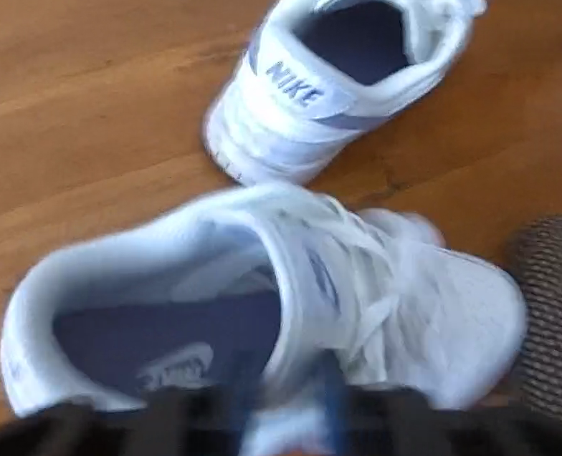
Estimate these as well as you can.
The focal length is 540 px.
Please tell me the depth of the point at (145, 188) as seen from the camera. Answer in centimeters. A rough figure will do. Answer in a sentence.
Seen from the camera, the point at (145, 188) lies at a depth of 30 centimeters.
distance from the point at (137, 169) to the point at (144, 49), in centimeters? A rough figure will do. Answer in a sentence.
The direct distance between the point at (137, 169) and the point at (144, 49) works out to 10 centimeters.
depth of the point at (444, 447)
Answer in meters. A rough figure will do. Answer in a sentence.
Looking through the camera, the point at (444, 447) is about 0.08 meters away.
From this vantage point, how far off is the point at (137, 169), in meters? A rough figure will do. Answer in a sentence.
The distance from the camera to the point at (137, 169) is 0.30 meters.
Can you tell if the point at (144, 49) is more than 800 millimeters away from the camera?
no
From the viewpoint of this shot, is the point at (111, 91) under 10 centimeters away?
no
